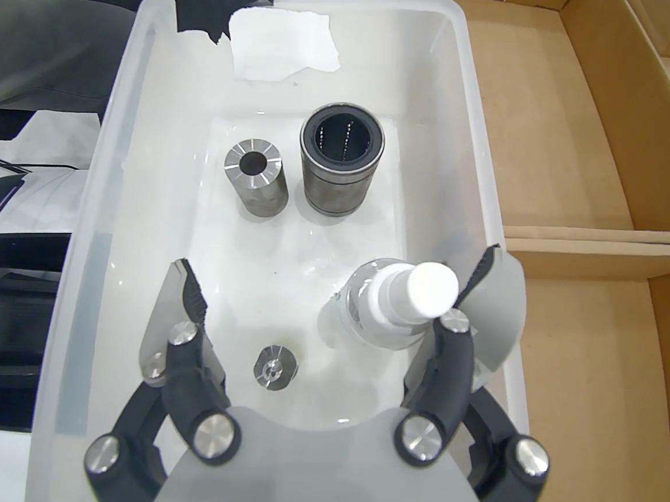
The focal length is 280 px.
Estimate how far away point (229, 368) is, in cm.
19.8
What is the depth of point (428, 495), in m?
0.050
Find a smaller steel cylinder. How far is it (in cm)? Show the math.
Location: (254, 166)
Edge pixels: (239, 142), (280, 210)
Span in the image = √((280 − 239)² + (210 − 142)²) = 79 px
True span ≈ 5.7 cm
Depth = focal length × true span / span in the image = 280 × 5.7 / 79 = 20.2 cm
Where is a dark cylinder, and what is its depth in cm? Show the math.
Location: (341, 138)
Edge pixels: (302, 160), (378, 160)
Span in the image = 378 − 302 = 76 px
True span ≈ 4.6 cm
Depth = focal length × true span / span in the image = 280 × 4.6 / 76 = 16.9 cm
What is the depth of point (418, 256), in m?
0.211
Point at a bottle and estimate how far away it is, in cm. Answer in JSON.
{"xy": [389, 301], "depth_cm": 8.9}
